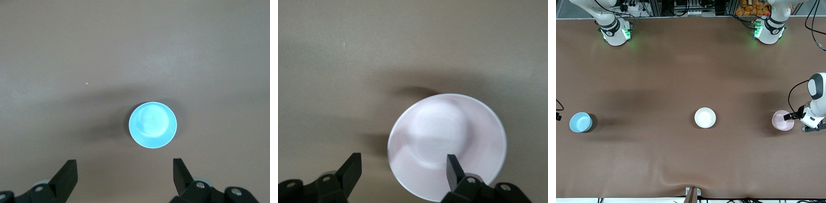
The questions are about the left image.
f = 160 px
* **the blue bowl at [153, 124] separation from fingertips (centimeters):** 29.1
